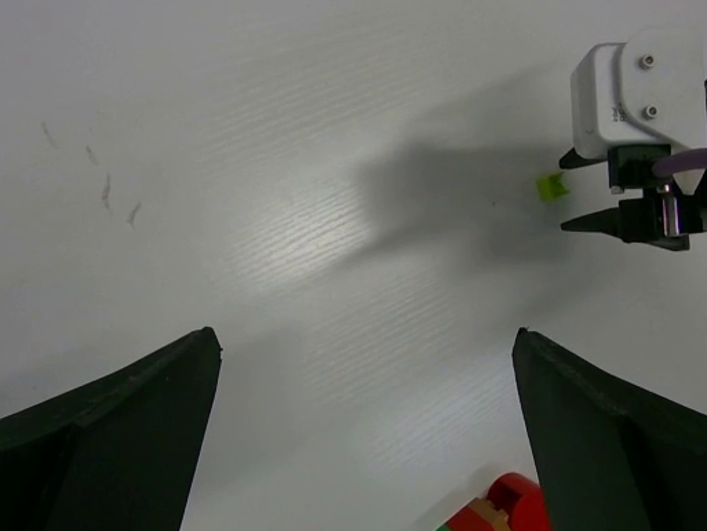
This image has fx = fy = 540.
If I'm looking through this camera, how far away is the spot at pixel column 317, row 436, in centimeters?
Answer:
32.4
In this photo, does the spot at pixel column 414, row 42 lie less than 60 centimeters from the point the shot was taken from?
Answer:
Yes.
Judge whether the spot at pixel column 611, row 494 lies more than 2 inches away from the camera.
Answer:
Yes.
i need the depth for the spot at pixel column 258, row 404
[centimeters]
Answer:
31.5
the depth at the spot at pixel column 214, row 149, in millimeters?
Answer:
312
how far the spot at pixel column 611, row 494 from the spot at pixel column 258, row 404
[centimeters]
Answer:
25.4
